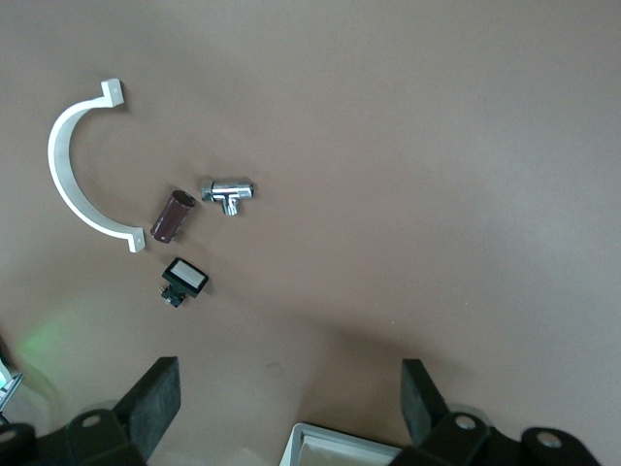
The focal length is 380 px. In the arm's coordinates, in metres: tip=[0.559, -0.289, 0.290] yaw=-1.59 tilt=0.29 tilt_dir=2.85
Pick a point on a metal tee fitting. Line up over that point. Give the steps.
Metal tee fitting: pixel (228, 193)
Going straight down, the gripper lands at: (324, 198)
Error right in the image ≈ -0.107 m
Error up in the image ≈ 0.010 m
Image right, in the arm's axes = (cos(yaw), sin(yaw)) = (cos(-1.59), sin(-1.59)) = (-0.019, -1.000)
Image up, in the arm's axes = (-sin(yaw), cos(yaw)) = (1.000, -0.019)
Move = error right × image right + error up × image up = -0.107 × (-0.019, -1.000) + 0.010 × (1.000, -0.019) = (0.012, 0.107) m
New position = tip + move = (0.559, -0.289) + (0.012, 0.107) = (0.571, -0.182) m
Distance to move = √(0.012² + 0.107²) = 0.108 m
Lined up before moving (within 0.02 m)? 0.108 ≥ 0.02, so no
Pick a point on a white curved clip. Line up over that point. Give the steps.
White curved clip: pixel (61, 167)
Going straight down, the gripper lands at: (324, 198)
Error right in the image ≈ -0.308 m
Error up in the image ≈ 0.040 m
Image right, in the arm's axes = (cos(yaw), sin(yaw)) = (cos(-1.59), sin(-1.59)) = (-0.019, -1.000)
Image up, in the arm's axes = (-sin(yaw), cos(yaw)) = (1.000, -0.019)
Move = error right × image right + error up × image up = -0.308 × (-0.019, -1.000) + 0.040 × (1.000, -0.019) = (0.046, 0.307) m
New position = tip + move = (0.559, -0.289) + (0.046, 0.307) = (0.605, 0.018) m
Distance to move = √(0.046² + 0.307²) = 0.310 m
Lined up before moving (within 0.02 m)? 0.310 ≥ 0.02, so no
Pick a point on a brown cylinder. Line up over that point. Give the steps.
Brown cylinder: pixel (171, 216)
Going straight down, the gripper lands at: (324, 198)
Error right in the image ≈ -0.178 m
Error up in the image ≈ -0.015 m
Image right, in the arm's axes = (cos(yaw), sin(yaw)) = (cos(-1.59), sin(-1.59)) = (-0.019, -1.000)
Image up, in the arm's axes = (-sin(yaw), cos(yaw)) = (1.000, -0.019)
Move = error right × image right + error up × image up = -0.178 × (-0.019, -1.000) + (-0.015) × (1.000, -0.019) = (-0.012, 0.178) m
New position = tip + move = (0.559, -0.289) + (-0.012, 0.178) = (0.547, -0.111) m
Distance to move = √((-0.012)² + 0.178²) = 0.178 m
Lined up before moving (within 0.02 m)? 0.178 ≥ 0.02, so no
